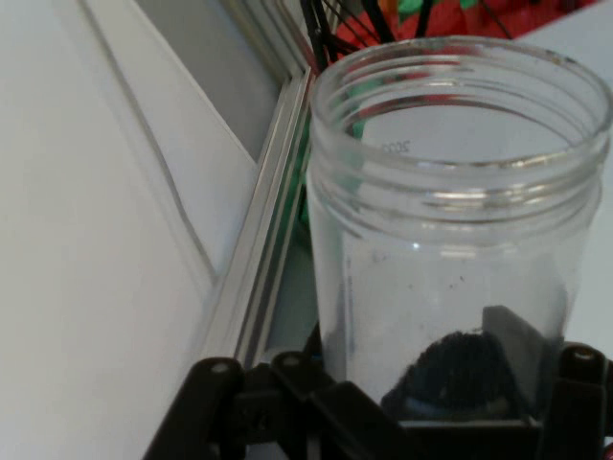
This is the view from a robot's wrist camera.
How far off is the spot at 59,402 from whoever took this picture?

Around 53.3 cm.

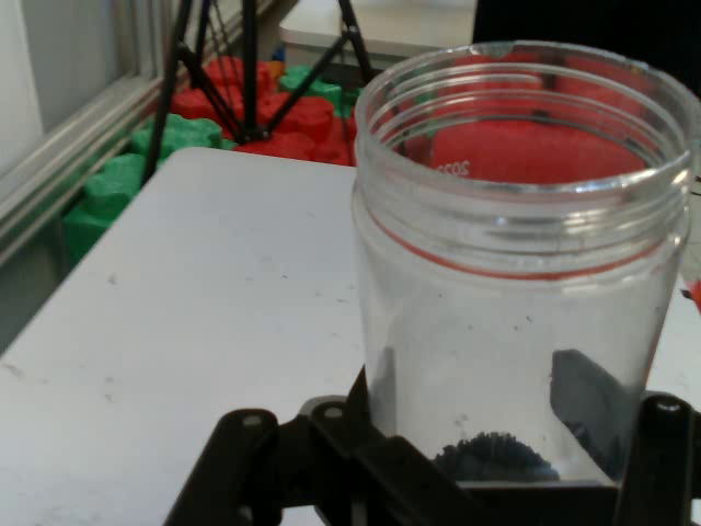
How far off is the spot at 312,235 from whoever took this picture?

Around 71.6 cm.

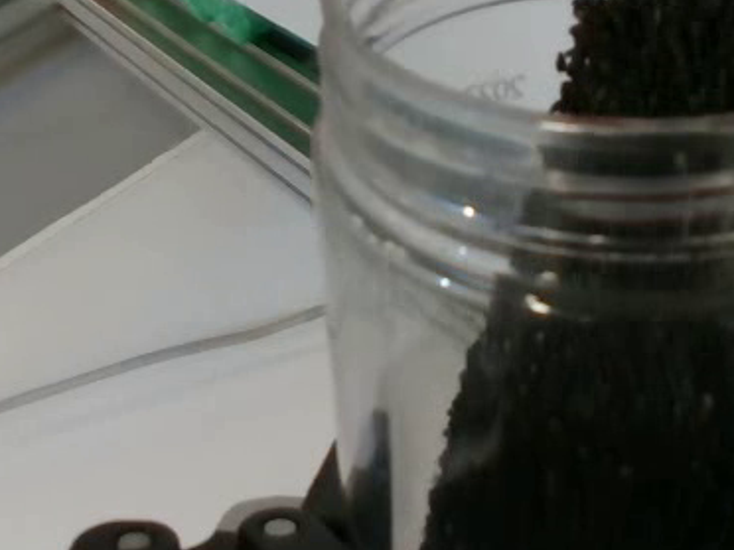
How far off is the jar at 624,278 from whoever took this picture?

Around 11.1 cm.

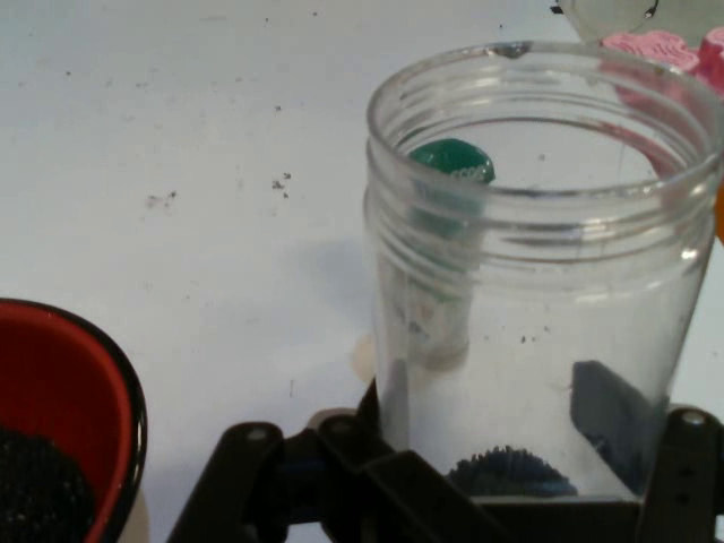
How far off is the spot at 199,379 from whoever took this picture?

Around 30.9 cm.

